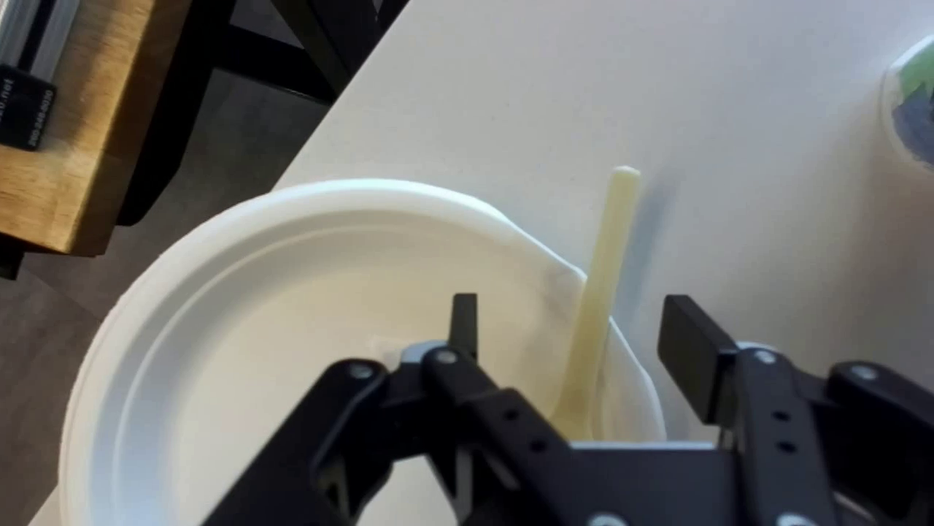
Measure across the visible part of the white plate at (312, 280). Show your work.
Real size ~ 19.0 cm
Opposite edges: (68, 410), (557, 257)
Apparent size = sqrt((557 - 68)**2 + (410 - 257)**2) = 512 px
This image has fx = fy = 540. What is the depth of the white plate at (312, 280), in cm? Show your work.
Distance from the camera = focal length * real size / apparent size = 540 * 19.0 / 512 = 20.0 cm
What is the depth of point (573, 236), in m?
0.22
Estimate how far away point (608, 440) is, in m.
0.20
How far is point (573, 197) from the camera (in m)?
0.22
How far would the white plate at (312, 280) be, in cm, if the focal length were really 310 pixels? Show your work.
Distance from the camera = focal length * real size / apparent size = 310 * 19.0 / 512 = 11.5 cm
